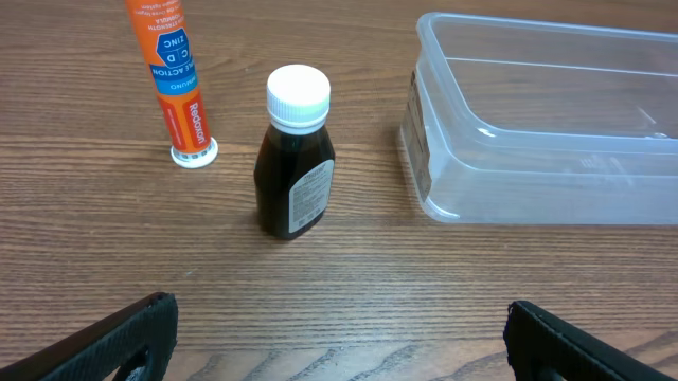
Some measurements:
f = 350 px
Give the 3D coordinates of the orange tube relative to the camera origin, in millimeters, with the axis convention x right, y up, z forward.
(-104, 52, 221)
